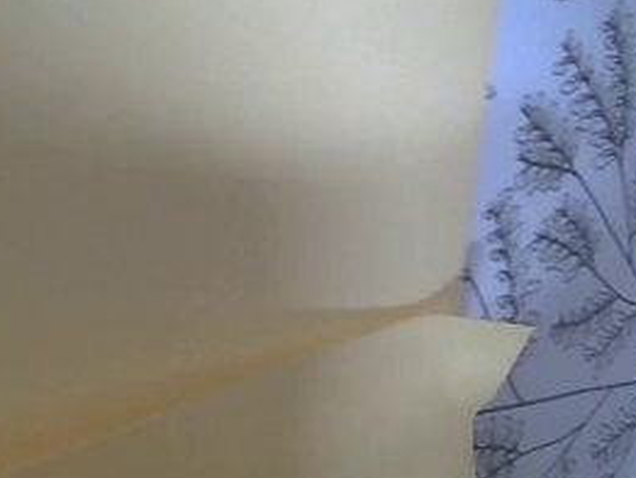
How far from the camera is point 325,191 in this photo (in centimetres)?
9.4

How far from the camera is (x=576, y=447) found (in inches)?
5.84

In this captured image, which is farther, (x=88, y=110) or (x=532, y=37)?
(x=532, y=37)

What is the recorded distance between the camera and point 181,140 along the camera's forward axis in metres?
0.08

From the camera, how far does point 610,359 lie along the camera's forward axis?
0.489 feet

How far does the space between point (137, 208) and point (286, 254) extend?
18mm

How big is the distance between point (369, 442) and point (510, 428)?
0.03 meters

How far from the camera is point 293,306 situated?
94 millimetres

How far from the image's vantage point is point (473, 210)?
0.11 metres

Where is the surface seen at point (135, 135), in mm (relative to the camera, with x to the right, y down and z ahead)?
(-15, -8, 76)

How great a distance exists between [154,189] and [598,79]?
7.0 cm

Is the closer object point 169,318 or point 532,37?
point 169,318

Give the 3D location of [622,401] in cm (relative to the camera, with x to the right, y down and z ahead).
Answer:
(4.9, 2.6, 15.6)

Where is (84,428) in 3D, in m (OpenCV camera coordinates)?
(-0.020, 0.016, 0.079)

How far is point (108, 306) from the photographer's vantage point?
0.255 ft

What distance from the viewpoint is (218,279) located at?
0.09 m

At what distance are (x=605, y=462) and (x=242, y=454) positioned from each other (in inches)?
3.42

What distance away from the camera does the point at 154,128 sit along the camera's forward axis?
7.8 centimetres

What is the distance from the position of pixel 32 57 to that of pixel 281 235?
0.101 feet
